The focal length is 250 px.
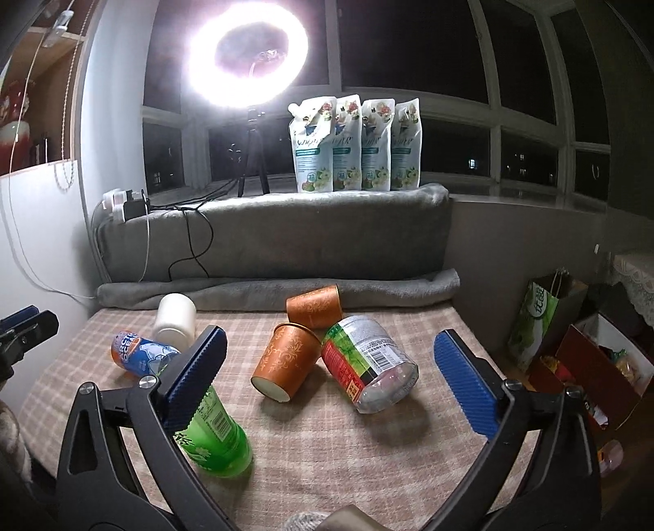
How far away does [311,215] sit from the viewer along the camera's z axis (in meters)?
0.45

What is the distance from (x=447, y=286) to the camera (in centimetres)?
42.1

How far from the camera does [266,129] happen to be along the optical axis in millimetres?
1099

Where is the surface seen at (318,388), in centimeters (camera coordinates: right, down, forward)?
(-1.3, 16.5, 28.9)

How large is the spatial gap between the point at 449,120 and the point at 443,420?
131.6cm

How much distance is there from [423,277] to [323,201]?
0.799ft

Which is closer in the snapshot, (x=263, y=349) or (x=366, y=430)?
(x=366, y=430)

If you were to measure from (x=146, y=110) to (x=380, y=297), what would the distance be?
100.4 centimetres

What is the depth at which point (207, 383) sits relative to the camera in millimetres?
82

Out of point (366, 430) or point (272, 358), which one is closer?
point (366, 430)

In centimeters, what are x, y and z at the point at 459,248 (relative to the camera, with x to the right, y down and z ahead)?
(27.2, -2.0, 47.3)

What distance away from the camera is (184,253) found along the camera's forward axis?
1.521 ft

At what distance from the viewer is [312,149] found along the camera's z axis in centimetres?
50.9

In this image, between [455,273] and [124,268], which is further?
[124,268]

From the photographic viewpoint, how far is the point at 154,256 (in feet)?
1.53

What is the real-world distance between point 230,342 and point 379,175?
0.46 meters

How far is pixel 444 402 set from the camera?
243 millimetres
